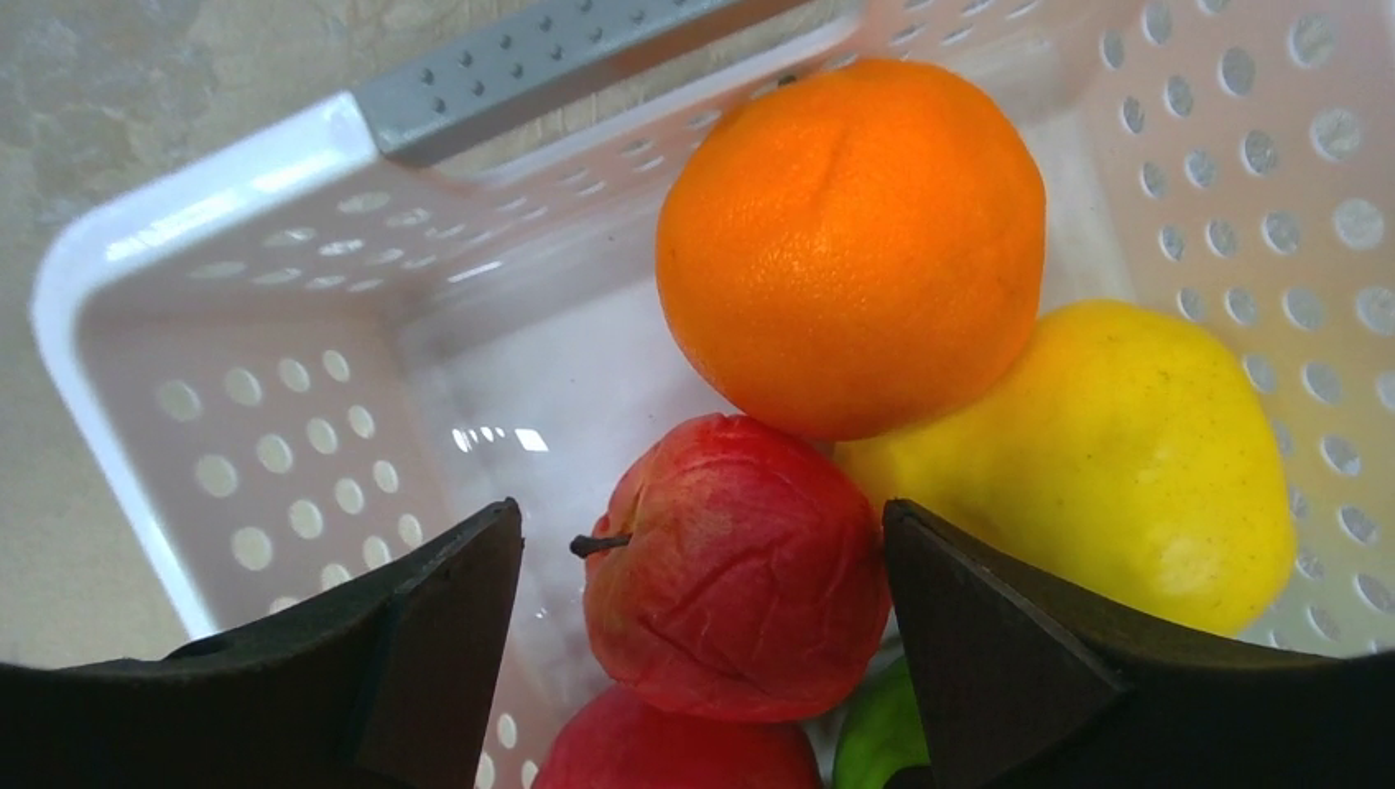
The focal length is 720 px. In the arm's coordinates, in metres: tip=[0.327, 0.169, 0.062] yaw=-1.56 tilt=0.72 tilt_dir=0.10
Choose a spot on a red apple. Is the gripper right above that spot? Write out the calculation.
Red apple: pixel (741, 567)
Going straight down, the gripper lands at: (701, 530)
Error right in the picture ≈ 0.009 m
Error up in the picture ≈ -0.003 m
Picture right, in the arm's axes = (cos(yaw), sin(yaw)) = (cos(-1.56), sin(-1.56)) = (0.011, -1.000)
Picture up, in the arm's axes = (-sin(yaw), cos(yaw)) = (1.000, 0.011)
Move = error right * picture right + error up * picture up = 0.009 * (0.011, -1.000) + (-0.003) * (1.000, 0.011) = (-0.003, -0.009) m
Target = tip + move = (0.327, 0.169) + (-0.003, -0.009) = (0.324, 0.160) m
Length of the move = sqrt((-0.003)^2 + (-0.009)^2) = 0.009 m
Lined up (within 0.02 m)? 0.009 < 0.02, so yes
